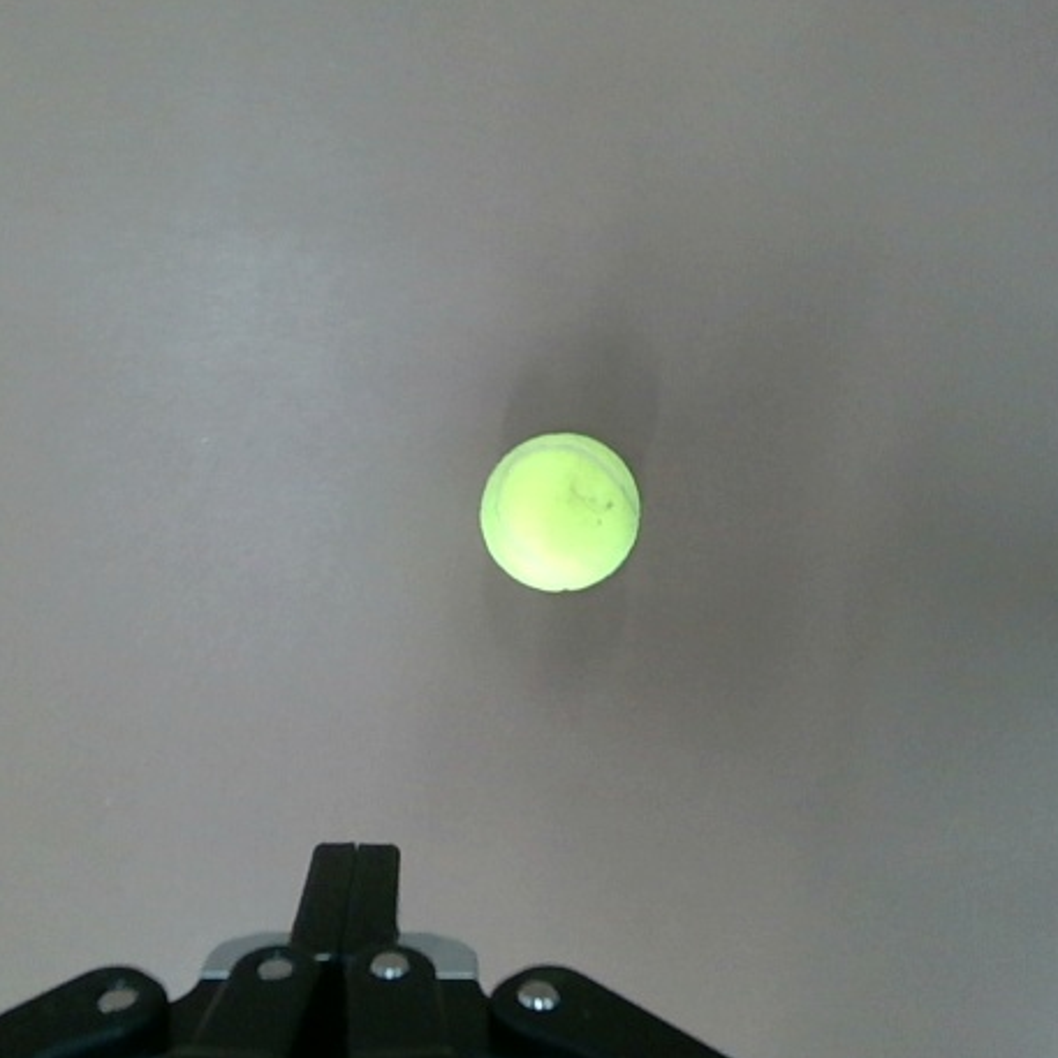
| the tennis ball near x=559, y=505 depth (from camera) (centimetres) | 35 |
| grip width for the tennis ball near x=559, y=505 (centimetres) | 6 |
